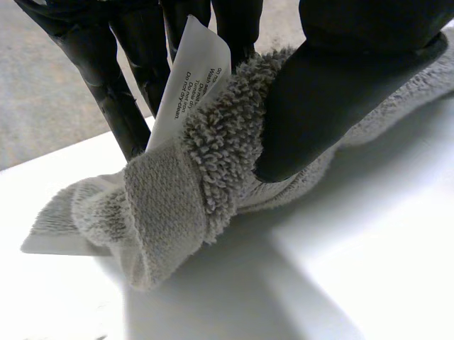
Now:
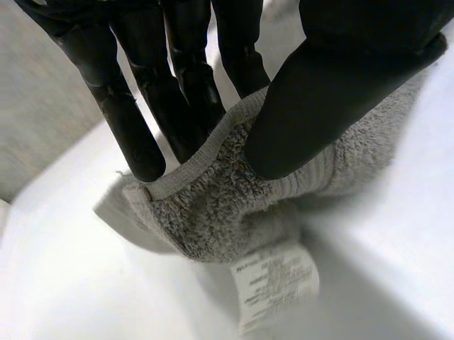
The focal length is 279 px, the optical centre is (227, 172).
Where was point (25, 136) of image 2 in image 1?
[19, 127]
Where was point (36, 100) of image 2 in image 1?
[42, 100]
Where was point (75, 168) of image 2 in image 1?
[48, 167]
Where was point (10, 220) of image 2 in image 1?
out of view
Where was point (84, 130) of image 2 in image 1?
[74, 139]
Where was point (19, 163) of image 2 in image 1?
[1, 149]
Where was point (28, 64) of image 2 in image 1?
[50, 69]
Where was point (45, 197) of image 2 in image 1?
[6, 184]
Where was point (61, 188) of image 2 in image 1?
[25, 179]
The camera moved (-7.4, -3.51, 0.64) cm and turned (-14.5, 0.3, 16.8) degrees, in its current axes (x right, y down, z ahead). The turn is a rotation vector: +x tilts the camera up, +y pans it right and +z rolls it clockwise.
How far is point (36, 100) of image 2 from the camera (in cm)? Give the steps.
In image 1: (42, 100)
Lens distortion: small
With the camera's turn undone = (42, 100) rotated by (14.5, -0.3, -16.8) degrees = (1, 83)
Shift in x = 1 - 36 = -35 px
Pixels from centre = 1 - 227 = -226 px
Depth = (focal length * move right - pixels from centre * move ahead) / shift = (279 * (-7.4) - (-226) * 0.64) / (-35) = (-2064.6 - (-144.64)) / (-35) = -1919.96 / (-35) = 54.9 cm
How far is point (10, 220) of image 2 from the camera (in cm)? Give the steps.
In image 1: out of view, so can't triangulate
Estimated depth ≈ 52.7 cm
